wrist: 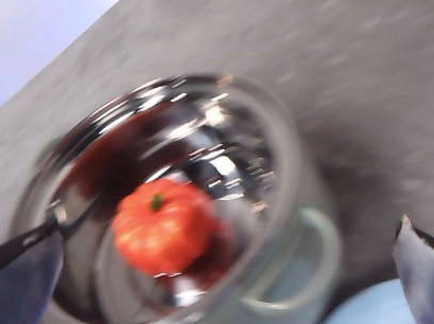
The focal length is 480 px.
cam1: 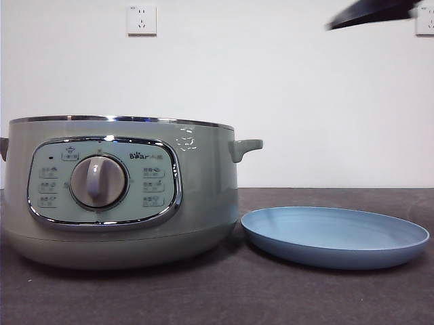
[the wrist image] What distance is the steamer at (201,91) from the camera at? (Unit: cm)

Approximately 41.2cm.

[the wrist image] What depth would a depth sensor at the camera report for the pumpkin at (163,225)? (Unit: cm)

That's 36.4cm.

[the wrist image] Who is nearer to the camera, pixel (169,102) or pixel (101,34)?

Looks like pixel (169,102).

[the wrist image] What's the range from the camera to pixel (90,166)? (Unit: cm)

Approximately 43.9cm.

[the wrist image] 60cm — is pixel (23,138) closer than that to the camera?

no

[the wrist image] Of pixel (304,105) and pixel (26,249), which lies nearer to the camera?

Pixel (26,249).

